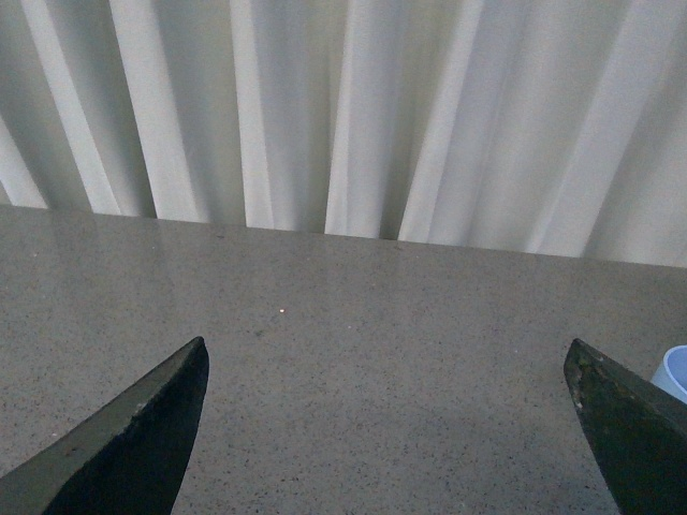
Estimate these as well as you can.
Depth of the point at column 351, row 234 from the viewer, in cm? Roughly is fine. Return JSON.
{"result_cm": 70}
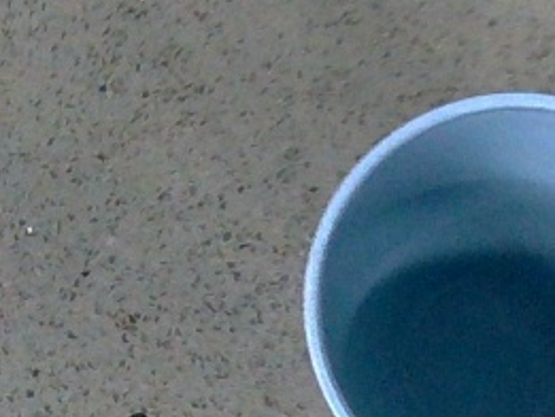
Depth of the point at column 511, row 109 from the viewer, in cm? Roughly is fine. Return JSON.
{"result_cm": 15}
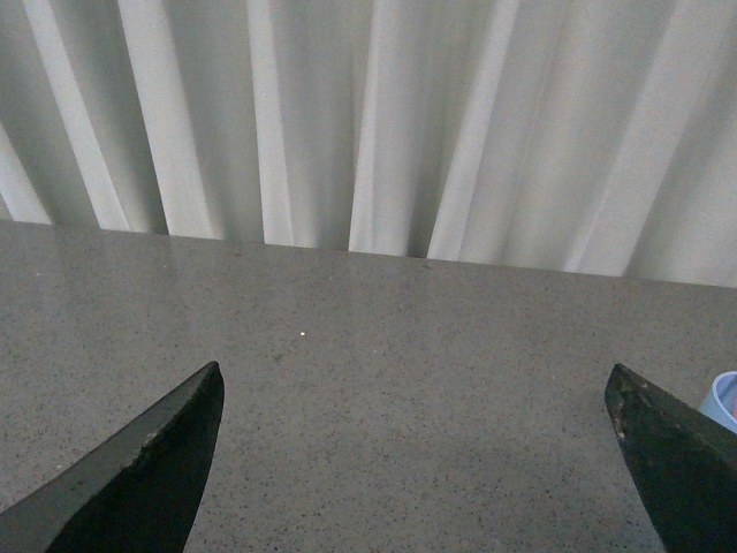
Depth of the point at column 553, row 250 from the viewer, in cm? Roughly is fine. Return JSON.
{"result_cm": 66}
